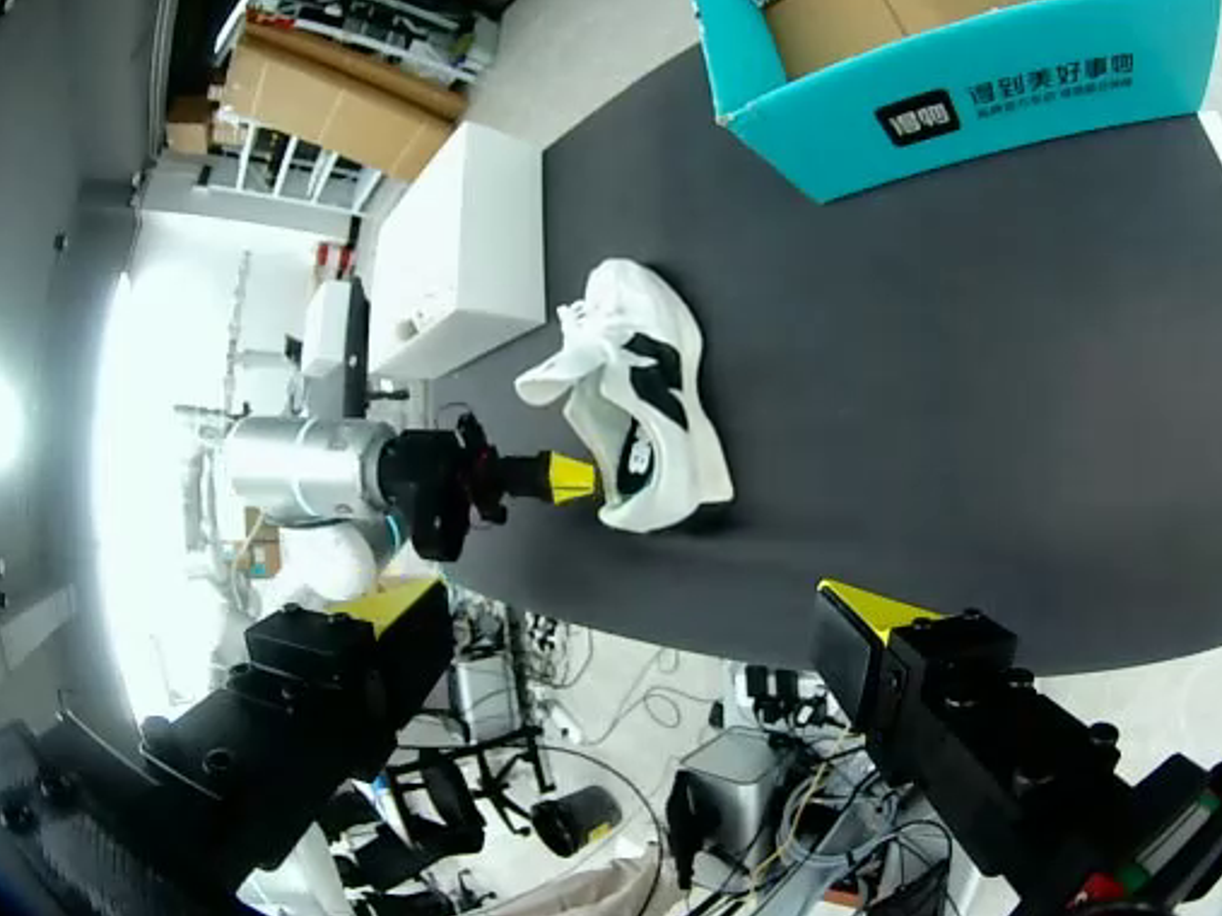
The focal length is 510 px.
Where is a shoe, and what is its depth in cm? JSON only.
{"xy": [623, 370], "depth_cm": 43.8}
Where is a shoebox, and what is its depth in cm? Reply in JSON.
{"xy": [890, 27], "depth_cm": 34.0}
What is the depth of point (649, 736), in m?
1.495
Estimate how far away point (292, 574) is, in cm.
43.8
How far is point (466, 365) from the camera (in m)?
0.856
